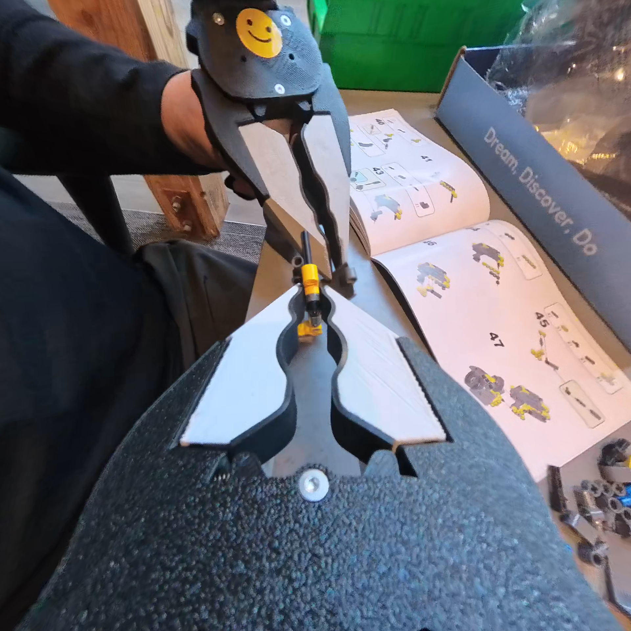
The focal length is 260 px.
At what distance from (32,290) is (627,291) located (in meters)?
0.39

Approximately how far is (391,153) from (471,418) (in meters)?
0.28

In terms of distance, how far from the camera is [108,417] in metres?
0.18

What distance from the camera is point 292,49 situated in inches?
6.19

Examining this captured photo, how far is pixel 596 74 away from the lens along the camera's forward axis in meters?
0.22

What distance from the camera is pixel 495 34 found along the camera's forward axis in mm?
292

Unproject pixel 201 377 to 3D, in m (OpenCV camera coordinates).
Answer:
(-0.035, 0.019, 0.080)

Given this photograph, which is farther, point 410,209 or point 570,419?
point 410,209

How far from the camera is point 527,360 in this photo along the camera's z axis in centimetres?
19.2

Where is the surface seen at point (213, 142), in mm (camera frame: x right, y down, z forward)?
(-57, -97, 148)

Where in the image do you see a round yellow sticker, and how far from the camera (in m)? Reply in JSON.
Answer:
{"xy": [259, 32], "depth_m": 0.149}

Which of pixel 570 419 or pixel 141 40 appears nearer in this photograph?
pixel 570 419

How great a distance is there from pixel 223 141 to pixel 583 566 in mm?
301

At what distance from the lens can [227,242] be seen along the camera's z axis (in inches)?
42.11

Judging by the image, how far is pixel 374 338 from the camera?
0.10 metres

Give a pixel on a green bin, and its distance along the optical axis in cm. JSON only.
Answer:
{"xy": [409, 44], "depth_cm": 29.3}

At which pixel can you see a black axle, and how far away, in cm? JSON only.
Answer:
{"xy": [305, 244], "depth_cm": 15.7}

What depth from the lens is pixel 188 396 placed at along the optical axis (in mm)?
74

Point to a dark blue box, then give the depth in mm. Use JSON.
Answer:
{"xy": [532, 177], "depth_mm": 233}

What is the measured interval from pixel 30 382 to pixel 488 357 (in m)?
0.28

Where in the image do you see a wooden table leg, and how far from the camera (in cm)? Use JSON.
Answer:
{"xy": [177, 191], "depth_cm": 88.5}

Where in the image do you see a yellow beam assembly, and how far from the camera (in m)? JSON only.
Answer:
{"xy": [310, 283], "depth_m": 0.137}

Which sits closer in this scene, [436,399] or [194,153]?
[436,399]
